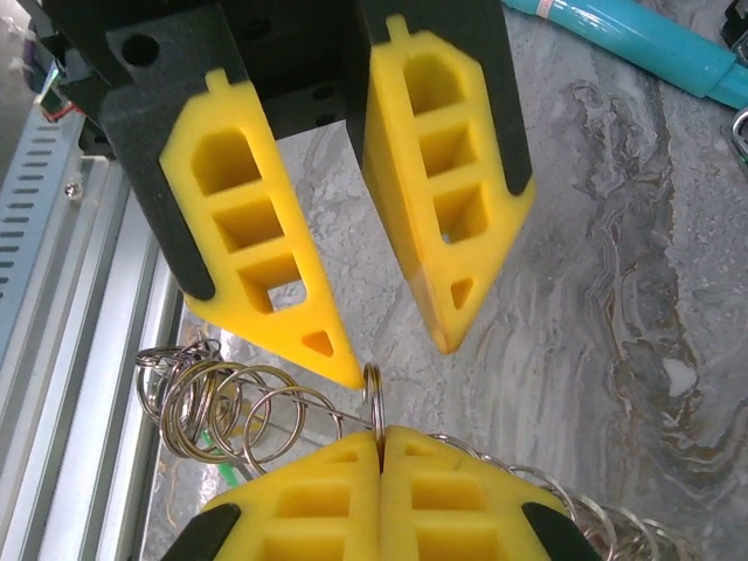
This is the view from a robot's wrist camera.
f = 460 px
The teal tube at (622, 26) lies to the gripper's right.
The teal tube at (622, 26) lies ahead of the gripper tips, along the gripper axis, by 30.9 cm.
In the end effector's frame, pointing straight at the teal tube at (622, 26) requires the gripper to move up.
